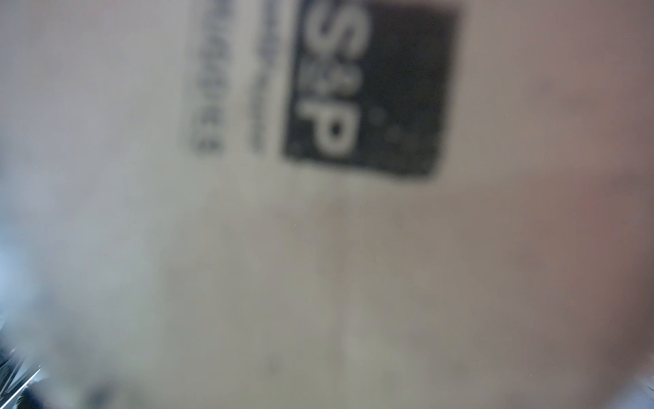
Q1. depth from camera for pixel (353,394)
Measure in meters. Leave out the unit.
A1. 0.067

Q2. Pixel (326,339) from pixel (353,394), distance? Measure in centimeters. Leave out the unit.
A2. 4.5

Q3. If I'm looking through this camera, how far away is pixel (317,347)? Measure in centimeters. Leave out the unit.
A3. 3.6

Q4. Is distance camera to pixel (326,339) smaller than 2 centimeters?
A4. no

